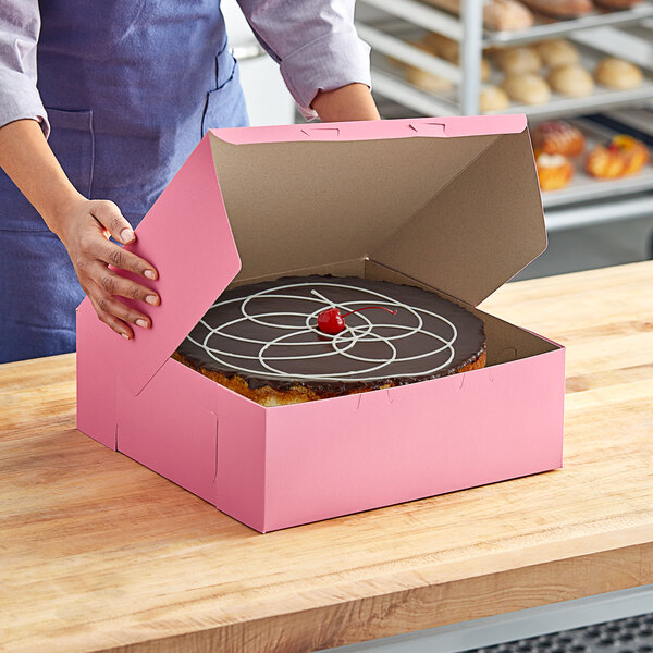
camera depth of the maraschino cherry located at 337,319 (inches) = 55.7
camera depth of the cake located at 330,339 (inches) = 55.3
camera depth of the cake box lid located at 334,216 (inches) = 60.2
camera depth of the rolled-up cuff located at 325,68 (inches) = 69.5
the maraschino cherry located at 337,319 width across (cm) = 2.1
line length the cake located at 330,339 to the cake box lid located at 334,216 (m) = 0.167
